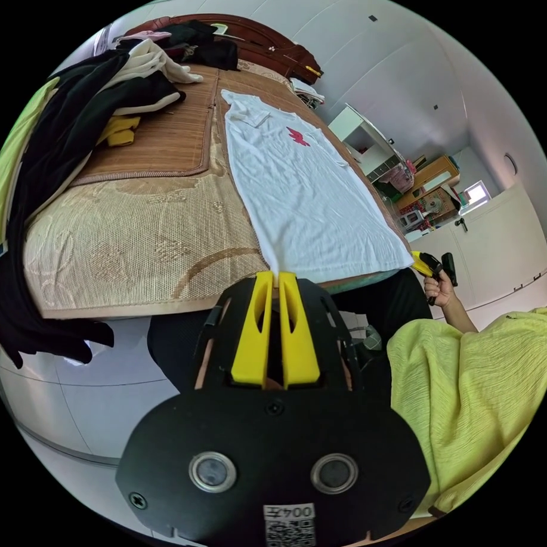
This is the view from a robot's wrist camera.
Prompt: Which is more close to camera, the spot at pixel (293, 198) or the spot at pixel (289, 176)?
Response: The spot at pixel (293, 198), it seems.

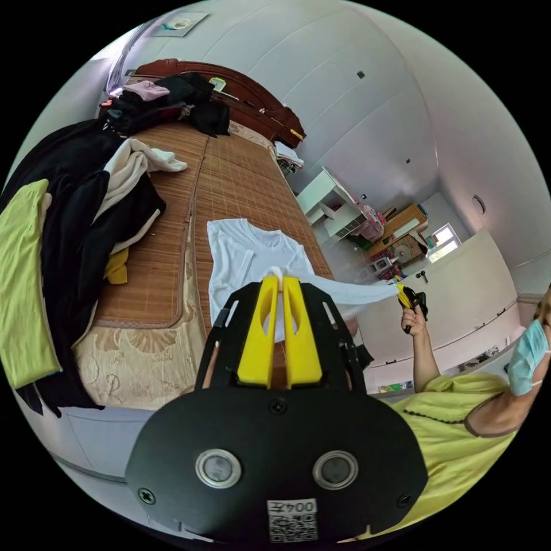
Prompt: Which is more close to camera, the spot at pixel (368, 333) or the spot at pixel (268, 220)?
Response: The spot at pixel (268, 220), it seems.

